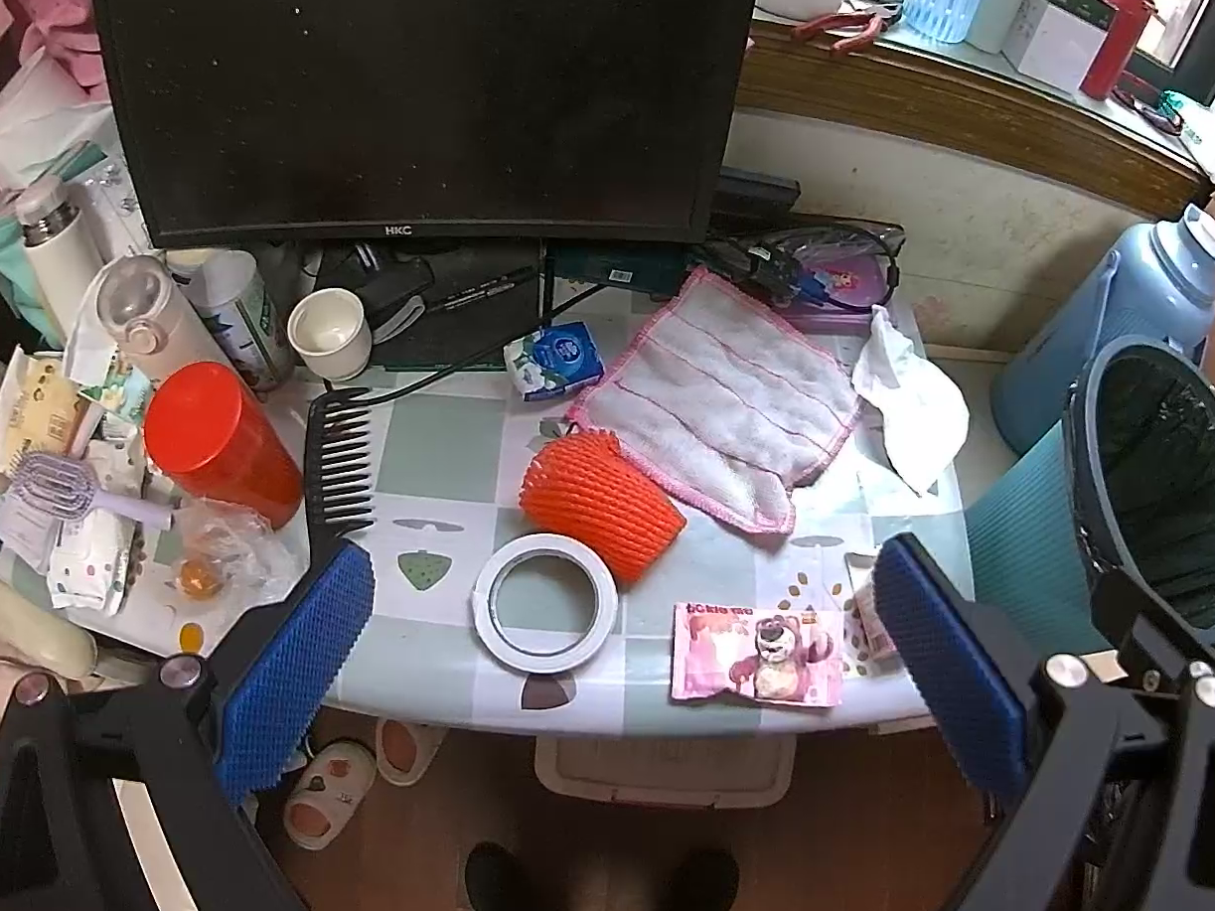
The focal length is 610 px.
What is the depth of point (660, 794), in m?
0.51
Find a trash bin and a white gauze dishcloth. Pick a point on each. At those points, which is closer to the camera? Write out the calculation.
Trash bin: at (1141, 478), depth ≈ 45.1 cm
White gauze dishcloth: at (716, 397), depth ≈ 52.7 cm
Comparison: 45.1 < 52.7
Answer: trash bin
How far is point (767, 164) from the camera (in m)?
0.58
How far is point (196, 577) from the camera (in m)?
0.37
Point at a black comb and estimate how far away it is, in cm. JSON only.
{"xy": [341, 415], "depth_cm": 49.3}
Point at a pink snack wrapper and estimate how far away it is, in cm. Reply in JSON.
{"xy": [777, 658], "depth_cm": 40.1}
